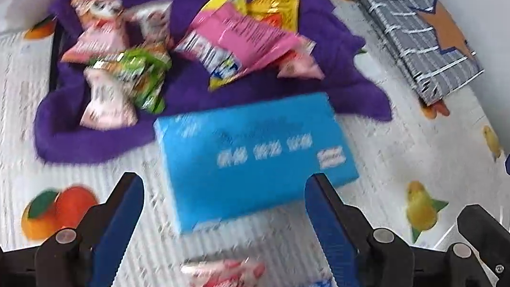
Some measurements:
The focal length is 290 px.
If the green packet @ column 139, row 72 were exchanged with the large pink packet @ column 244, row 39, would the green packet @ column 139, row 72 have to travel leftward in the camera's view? no
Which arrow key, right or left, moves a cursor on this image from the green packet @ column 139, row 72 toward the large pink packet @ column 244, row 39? right
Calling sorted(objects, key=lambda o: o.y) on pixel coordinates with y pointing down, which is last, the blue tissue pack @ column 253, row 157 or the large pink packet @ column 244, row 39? the blue tissue pack
